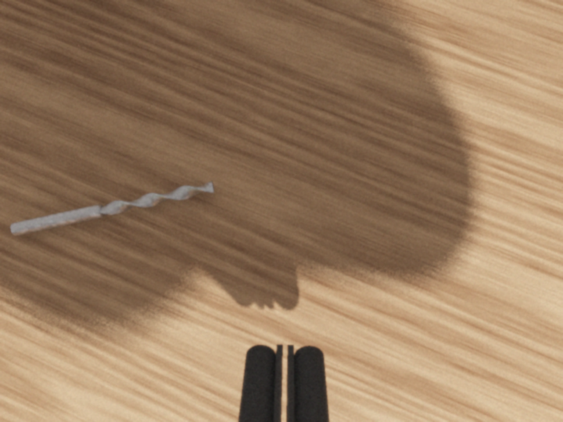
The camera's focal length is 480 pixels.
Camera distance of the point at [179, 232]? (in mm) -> 135 mm
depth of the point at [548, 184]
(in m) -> 0.13 m
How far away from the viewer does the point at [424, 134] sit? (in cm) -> 14 cm
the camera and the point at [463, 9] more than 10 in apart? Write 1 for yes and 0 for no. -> 0
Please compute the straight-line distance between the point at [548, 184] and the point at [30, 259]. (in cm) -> 15 cm
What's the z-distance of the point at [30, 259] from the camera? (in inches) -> 5 in
